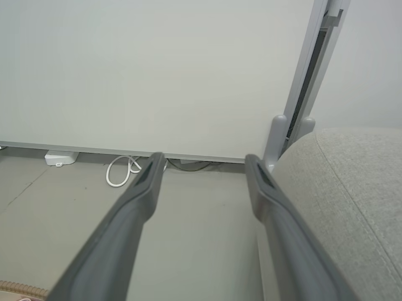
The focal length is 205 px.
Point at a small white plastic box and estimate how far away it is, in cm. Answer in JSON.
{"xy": [60, 158], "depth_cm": 71.0}
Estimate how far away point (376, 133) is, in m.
0.279
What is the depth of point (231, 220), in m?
0.577
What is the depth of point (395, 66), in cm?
49.2
